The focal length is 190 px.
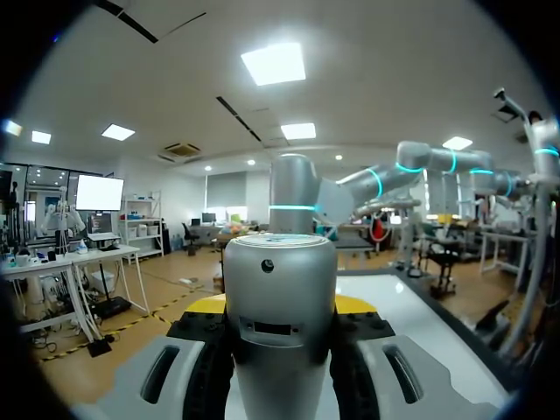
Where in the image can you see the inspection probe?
(280,280)

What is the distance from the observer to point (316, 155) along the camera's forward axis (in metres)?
4.404

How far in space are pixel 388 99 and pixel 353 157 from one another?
2.512m

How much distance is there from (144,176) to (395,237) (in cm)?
687.8

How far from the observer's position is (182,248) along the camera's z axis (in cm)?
511.3

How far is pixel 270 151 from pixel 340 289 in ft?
13.307

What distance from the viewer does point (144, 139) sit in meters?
2.662

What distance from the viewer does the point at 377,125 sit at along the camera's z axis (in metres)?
2.776

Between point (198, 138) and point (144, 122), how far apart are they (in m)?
1.252

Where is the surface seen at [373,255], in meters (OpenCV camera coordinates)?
(2.108, 0.918, 3.987)

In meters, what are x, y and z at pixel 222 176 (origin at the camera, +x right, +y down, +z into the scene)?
(-1.952, -1.272, 5.553)

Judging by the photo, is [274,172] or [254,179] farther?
[254,179]

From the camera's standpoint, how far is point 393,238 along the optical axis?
4.359m

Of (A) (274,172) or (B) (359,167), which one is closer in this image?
(A) (274,172)

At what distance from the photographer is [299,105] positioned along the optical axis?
2.375 m

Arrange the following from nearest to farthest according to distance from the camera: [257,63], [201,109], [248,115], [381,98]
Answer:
[257,63]
[381,98]
[201,109]
[248,115]

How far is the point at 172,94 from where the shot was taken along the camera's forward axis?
5.442ft

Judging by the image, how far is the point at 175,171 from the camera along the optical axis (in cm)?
486.6
